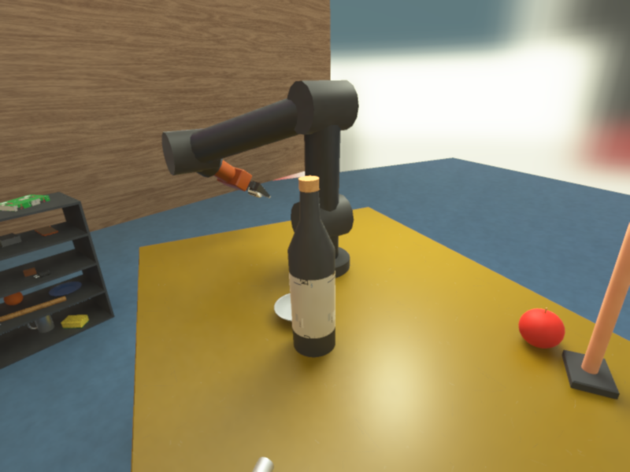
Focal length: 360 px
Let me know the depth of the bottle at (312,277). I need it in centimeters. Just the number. 54.5
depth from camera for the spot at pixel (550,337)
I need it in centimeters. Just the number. 57.9
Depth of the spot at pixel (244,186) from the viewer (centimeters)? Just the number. 100.6
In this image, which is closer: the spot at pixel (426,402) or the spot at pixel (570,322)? spot at pixel (426,402)
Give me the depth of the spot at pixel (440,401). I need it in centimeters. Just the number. 51.4
